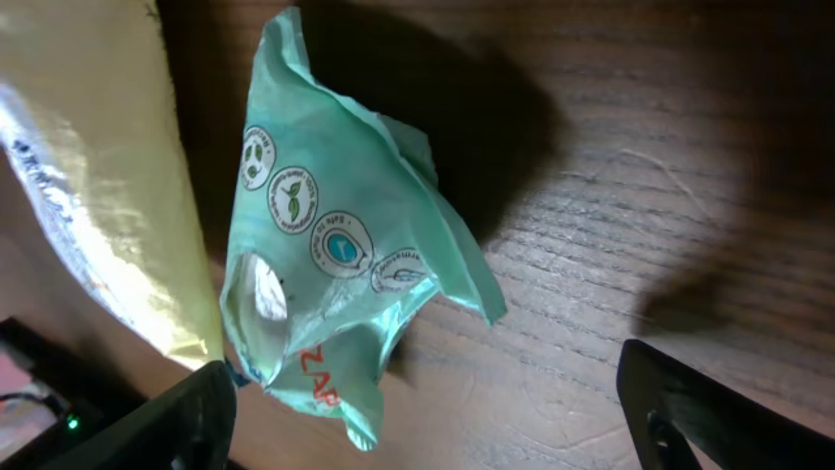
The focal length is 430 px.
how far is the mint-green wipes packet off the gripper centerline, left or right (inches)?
0.5 inches left.
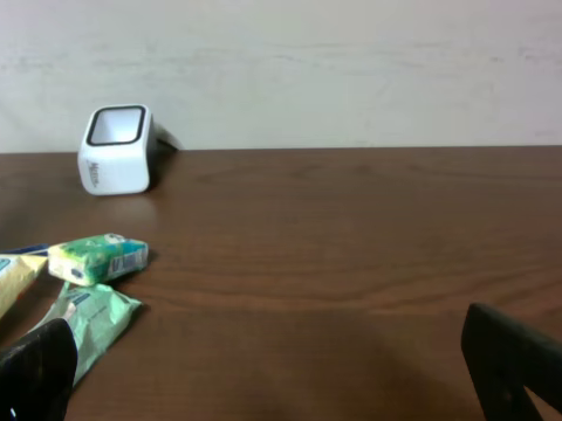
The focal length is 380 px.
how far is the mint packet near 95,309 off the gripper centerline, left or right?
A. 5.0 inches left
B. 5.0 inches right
A. 5.0 inches left
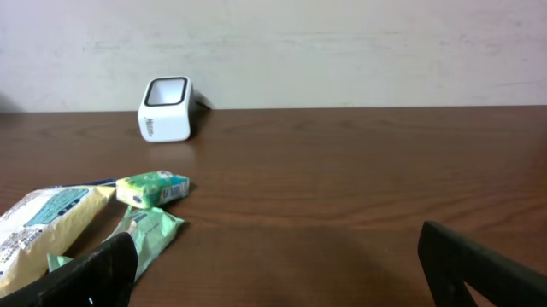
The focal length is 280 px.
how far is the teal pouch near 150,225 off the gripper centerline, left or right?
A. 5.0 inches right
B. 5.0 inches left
B. 5.0 inches left
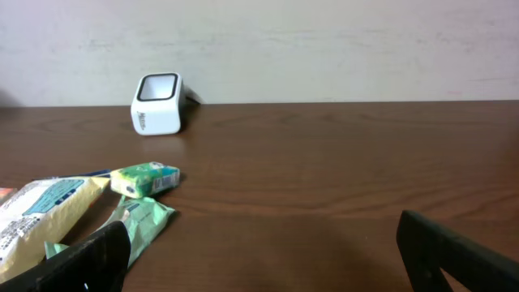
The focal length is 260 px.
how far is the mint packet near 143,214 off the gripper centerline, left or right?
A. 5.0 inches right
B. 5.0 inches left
B. 5.0 inches left
